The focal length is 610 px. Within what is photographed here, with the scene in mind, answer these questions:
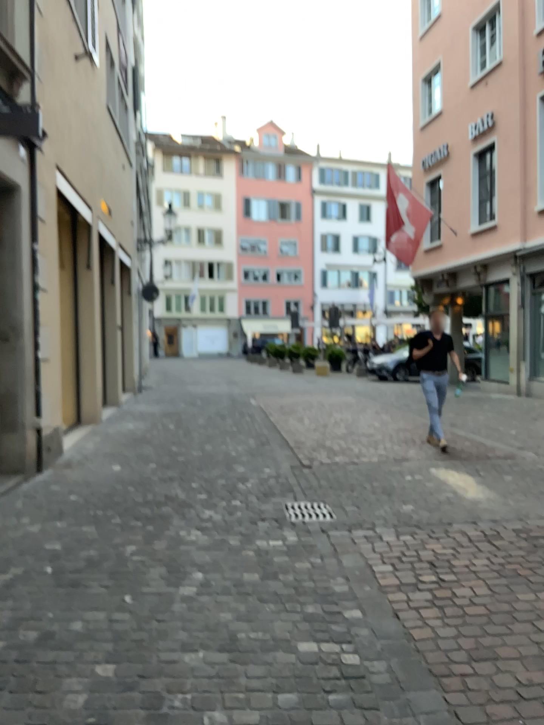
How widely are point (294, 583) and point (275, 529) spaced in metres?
0.88

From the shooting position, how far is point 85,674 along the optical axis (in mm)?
2307

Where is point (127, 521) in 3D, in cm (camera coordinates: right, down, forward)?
(-98, 114, 416)

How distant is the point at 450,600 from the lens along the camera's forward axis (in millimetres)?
2982

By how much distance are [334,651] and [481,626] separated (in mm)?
701

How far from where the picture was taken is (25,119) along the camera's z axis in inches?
179

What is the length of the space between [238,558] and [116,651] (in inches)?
45.2

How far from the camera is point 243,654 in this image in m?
2.49

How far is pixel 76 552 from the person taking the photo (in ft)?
11.7

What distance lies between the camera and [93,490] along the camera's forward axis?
4.93 meters

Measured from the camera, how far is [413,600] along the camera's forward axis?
300 cm

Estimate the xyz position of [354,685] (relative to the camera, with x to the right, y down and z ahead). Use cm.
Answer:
(32, 126, 232)

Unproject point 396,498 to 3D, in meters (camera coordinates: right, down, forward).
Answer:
(0.98, 1.12, 4.73)

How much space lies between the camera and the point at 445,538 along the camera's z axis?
3.85 m

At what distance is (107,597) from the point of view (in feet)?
9.75
